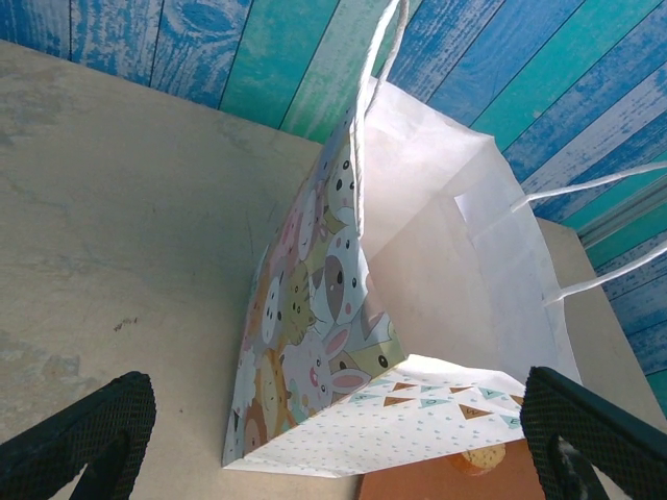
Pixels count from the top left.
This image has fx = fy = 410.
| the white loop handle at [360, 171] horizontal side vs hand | Right. |
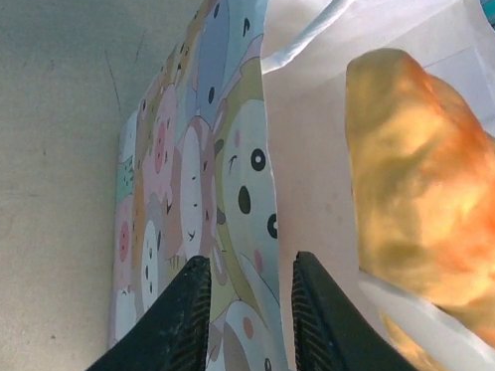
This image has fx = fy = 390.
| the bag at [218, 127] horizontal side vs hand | Left. |
